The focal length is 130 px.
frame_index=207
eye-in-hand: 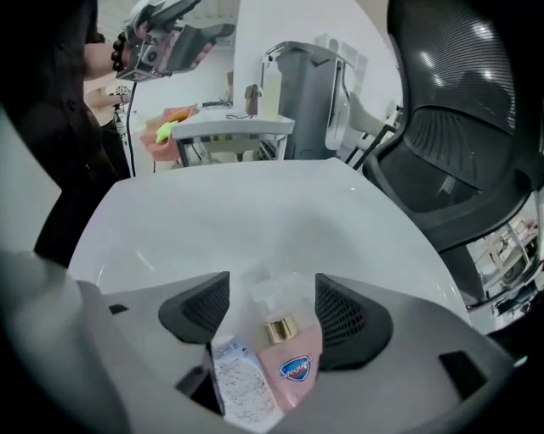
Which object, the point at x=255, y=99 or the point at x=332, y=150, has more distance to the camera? The point at x=332, y=150
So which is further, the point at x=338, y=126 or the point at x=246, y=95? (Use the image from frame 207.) The point at x=338, y=126
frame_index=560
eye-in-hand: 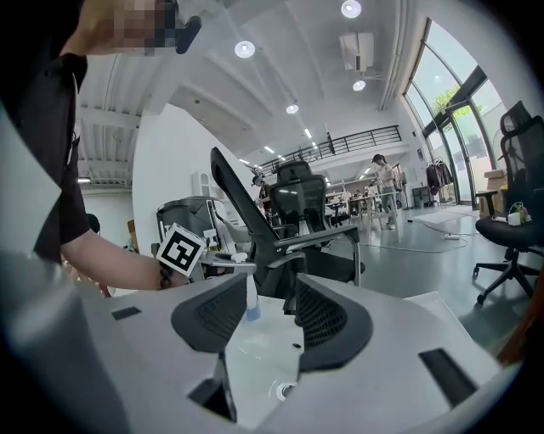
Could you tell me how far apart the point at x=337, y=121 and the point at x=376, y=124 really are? 1763 millimeters
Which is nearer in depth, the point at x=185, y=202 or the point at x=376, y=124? The point at x=185, y=202
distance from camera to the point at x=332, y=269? 529 millimeters
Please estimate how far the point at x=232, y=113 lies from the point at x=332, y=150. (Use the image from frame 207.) 910 millimeters
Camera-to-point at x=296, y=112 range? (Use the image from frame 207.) 777 millimeters
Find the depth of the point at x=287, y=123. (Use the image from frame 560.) 5699 millimeters
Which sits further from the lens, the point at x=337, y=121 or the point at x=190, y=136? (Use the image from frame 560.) The point at x=337, y=121
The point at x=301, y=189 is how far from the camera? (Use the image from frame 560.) 1047 millimeters
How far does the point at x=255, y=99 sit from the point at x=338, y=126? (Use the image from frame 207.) 723 millimeters
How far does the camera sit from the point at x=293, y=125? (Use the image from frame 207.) 460 millimeters
